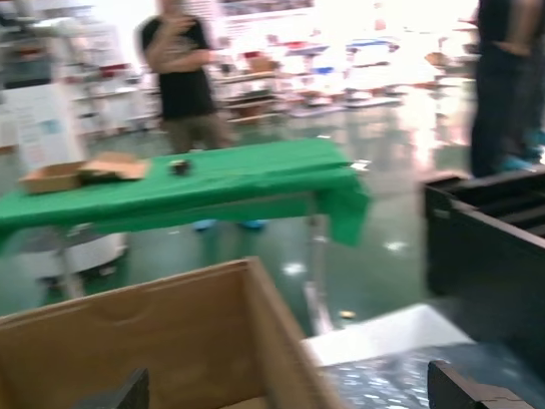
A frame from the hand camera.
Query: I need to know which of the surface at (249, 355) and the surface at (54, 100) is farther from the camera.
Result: surface at (54, 100)
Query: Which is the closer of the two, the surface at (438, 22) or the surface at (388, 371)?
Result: surface at (388, 371)
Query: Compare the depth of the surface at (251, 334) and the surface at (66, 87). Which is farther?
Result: surface at (66, 87)
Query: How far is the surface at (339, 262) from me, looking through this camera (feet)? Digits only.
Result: 6.8
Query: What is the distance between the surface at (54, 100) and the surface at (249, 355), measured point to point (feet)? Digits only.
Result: 6.8
